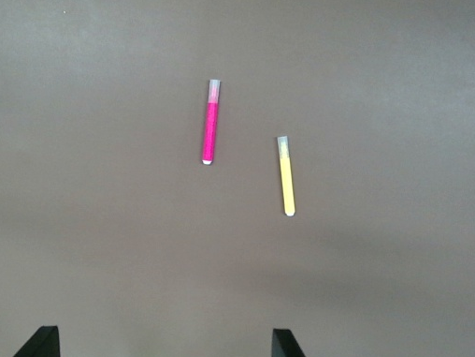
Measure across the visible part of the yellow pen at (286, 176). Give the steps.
Actual size ≈ 13.3 cm
Opposite edges: (282, 136), (290, 216)
Size in pixels = √((290 − 282)² + (216 − 136)²) = 80 px
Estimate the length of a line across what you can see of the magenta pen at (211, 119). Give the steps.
Actual size ≈ 13.3 cm
Opposite edges: (207, 164), (215, 79)
Size in pixels = √((215 − 207)² + (164 − 79)²) = 85 px
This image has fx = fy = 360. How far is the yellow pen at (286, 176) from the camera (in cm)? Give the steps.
Depth = focal length × actual size / size in pixels = 360 × 13.3 / 80 = 59.9 cm
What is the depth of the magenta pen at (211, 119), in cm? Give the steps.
Depth = focal length × actual size / size in pixels = 360 × 13.3 / 85 = 56.3 cm
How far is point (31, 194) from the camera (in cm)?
63.8
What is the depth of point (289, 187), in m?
0.594
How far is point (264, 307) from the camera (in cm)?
66.0
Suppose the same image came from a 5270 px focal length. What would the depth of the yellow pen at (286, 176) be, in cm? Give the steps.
Depth = focal length × actual size / size in pixels = 5270 × 13.3 / 80 = 876.1 cm
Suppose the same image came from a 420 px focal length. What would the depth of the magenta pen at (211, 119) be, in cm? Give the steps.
Depth = focal length × actual size / size in pixels = 420 × 13.3 / 85 = 65.7 cm
